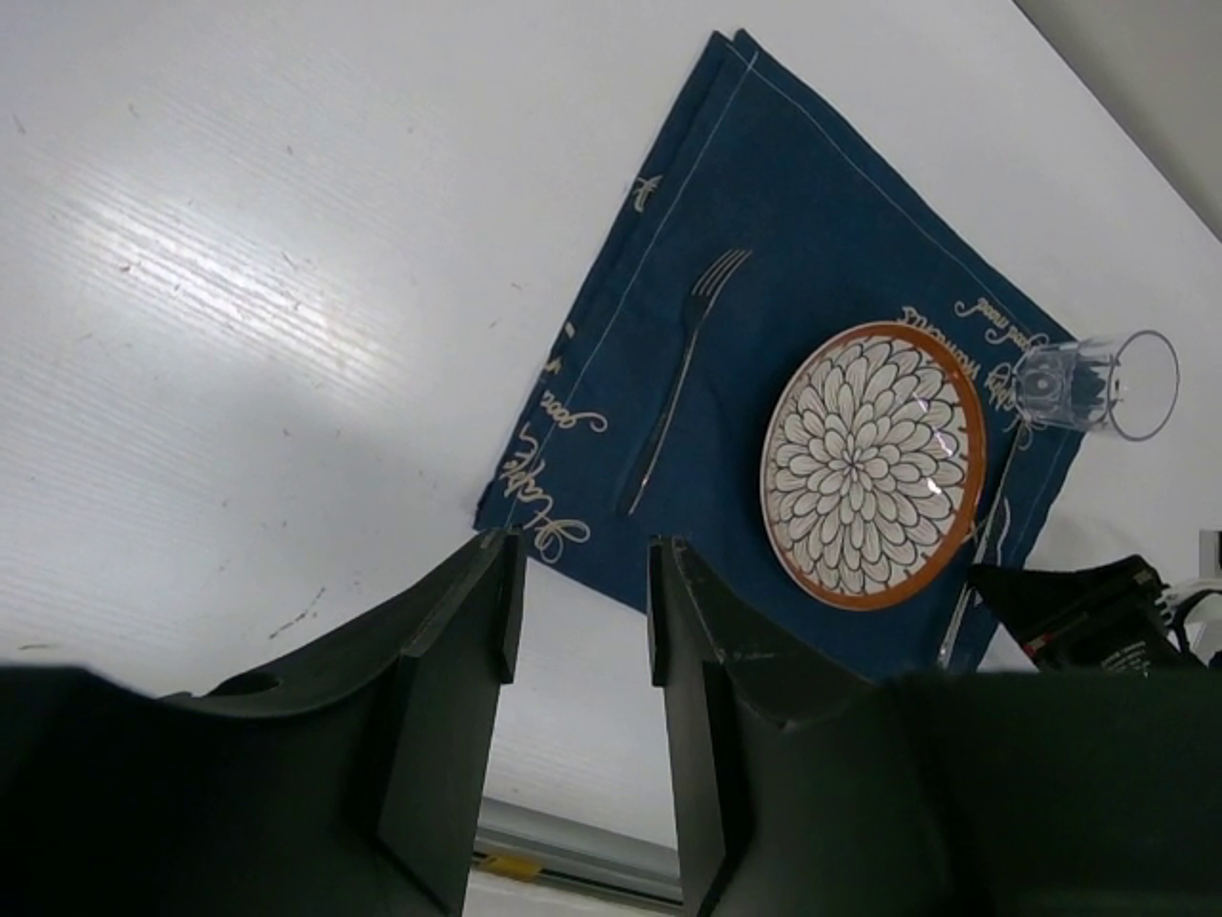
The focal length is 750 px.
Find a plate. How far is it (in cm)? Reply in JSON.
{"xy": [871, 476], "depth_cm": 56.5}
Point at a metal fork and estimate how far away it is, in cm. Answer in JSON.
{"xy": [701, 297], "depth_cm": 49.6}
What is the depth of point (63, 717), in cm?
3.6
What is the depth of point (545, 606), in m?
0.482
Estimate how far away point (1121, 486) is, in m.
0.699
